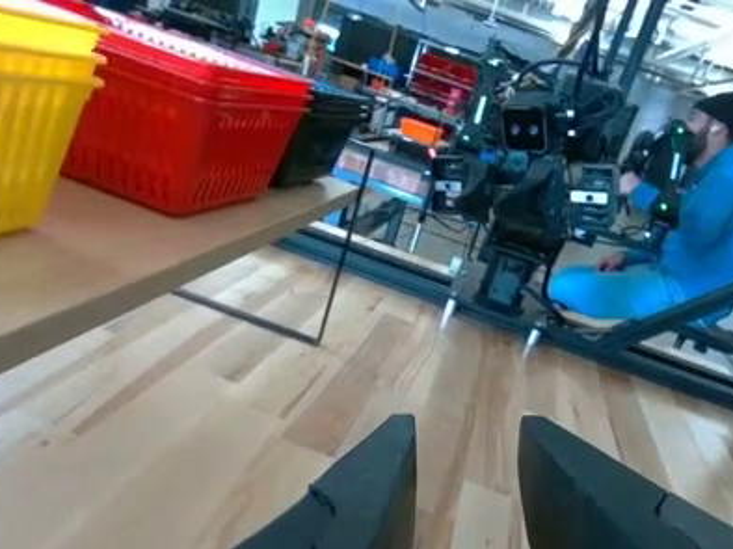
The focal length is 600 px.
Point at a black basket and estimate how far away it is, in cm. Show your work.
Position in the image: (337, 112)
Edges: (304, 183), (345, 91)
Size in pixels = √((345 - 304)² + (183 - 91)²) = 101 px
Real size ≈ 6.7 cm
Depth = focal length · real size / size in pixels = 600 · 6.7 / 101 = 39.8 cm
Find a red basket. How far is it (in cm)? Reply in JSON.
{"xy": [177, 149], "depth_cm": 25.9}
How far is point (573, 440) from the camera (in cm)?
9.4
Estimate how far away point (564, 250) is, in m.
0.72
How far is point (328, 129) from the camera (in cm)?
40.9
